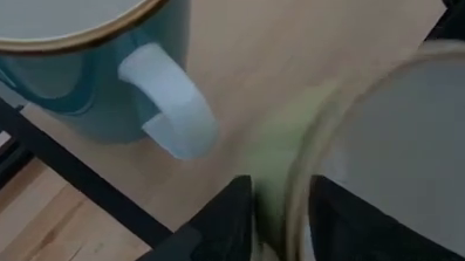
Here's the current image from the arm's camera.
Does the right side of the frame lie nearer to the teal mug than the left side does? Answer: No.
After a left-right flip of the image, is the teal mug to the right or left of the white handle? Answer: Right.
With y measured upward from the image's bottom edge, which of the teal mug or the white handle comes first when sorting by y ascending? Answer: The white handle.
